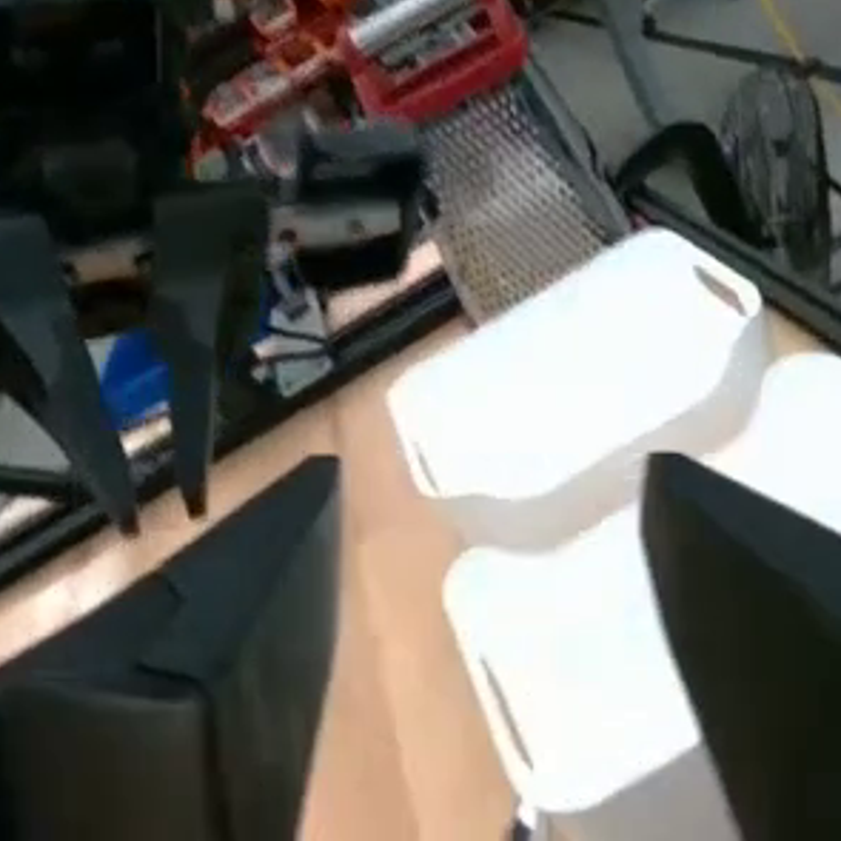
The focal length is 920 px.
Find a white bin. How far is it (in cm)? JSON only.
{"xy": [608, 374], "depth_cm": 50.6}
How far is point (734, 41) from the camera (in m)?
3.513
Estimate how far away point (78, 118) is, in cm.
23.6
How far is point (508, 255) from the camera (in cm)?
66.3
